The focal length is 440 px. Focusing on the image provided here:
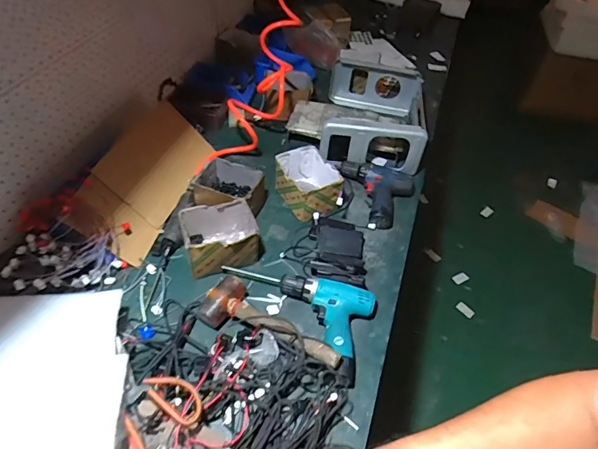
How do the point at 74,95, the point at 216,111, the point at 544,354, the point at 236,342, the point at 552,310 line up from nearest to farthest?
the point at 236,342 → the point at 74,95 → the point at 216,111 → the point at 544,354 → the point at 552,310

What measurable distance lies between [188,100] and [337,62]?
44.2 centimetres

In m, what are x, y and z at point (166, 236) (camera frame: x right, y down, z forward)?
(-0.282, 0.026, 0.938)

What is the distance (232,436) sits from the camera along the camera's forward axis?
2.301 ft

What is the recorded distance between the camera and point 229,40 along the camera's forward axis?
1.42 m

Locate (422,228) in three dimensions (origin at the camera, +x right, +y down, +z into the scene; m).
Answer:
(0.576, 0.020, 2.055)

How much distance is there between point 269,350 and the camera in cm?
75.1

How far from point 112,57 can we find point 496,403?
3.245ft

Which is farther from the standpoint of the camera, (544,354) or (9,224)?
(544,354)

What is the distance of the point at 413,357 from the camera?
1.67 metres

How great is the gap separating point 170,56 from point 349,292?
32.40 inches

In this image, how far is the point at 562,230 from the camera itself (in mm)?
2098

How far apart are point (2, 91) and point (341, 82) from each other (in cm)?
87.6

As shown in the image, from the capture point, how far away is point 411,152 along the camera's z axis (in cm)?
111.2

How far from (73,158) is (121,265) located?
0.27 m

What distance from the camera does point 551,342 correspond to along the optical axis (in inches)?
68.04

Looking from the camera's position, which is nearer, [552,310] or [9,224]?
[9,224]

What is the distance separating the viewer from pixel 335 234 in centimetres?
98.3

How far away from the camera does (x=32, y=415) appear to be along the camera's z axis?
0.60 metres

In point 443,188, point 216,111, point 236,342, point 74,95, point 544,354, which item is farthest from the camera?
point 443,188

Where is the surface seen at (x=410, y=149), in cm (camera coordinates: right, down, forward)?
(27.9, -18.7, 110.0)

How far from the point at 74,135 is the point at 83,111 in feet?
0.18

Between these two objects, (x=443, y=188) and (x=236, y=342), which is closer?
(x=236, y=342)
